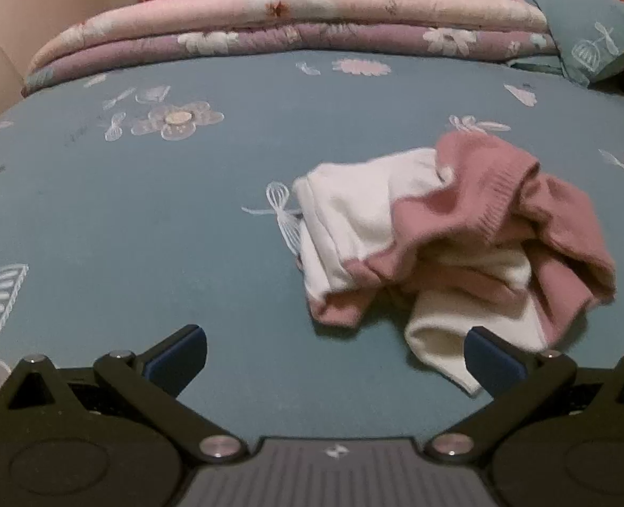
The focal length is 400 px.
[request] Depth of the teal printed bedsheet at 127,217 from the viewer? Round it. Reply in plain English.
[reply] The teal printed bedsheet at 127,217 sits 46 centimetres from the camera.
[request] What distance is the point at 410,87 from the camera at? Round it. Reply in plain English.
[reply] The depth at the point at 410,87 is 79 centimetres.
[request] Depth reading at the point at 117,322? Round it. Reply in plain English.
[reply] The point at 117,322 sits 34 centimetres from the camera.
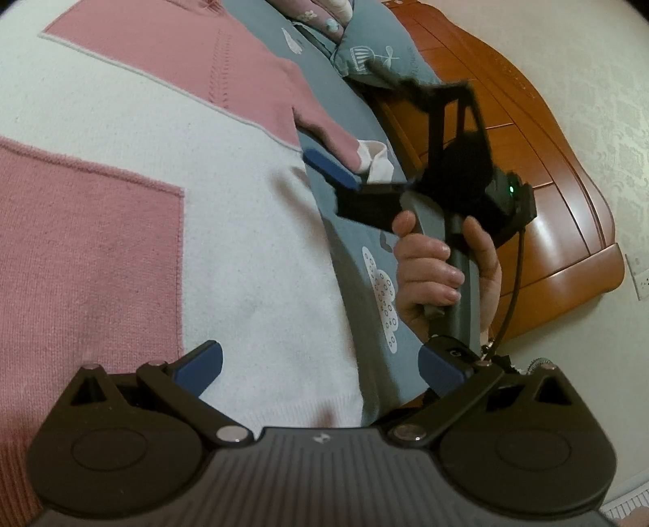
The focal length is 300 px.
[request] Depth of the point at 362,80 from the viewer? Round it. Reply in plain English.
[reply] The point at 362,80 sits 90 centimetres from the camera.
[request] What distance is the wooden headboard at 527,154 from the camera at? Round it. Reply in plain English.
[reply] The depth at the wooden headboard at 527,154 is 76 centimetres.
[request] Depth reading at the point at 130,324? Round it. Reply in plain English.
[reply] The point at 130,324 sits 11 centimetres from the camera.
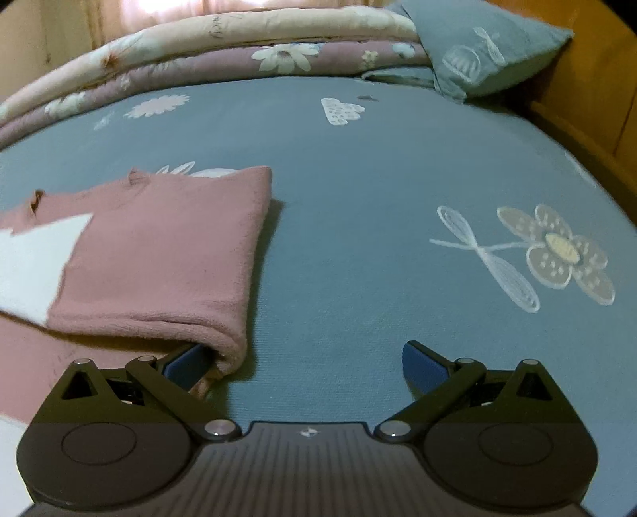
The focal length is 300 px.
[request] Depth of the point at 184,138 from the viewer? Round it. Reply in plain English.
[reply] The point at 184,138 sits 36 centimetres from the camera.
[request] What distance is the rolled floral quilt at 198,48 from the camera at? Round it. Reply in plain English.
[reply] The depth at the rolled floral quilt at 198,48 is 57 centimetres.
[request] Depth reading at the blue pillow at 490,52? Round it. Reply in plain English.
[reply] The blue pillow at 490,52 sits 43 centimetres from the camera.
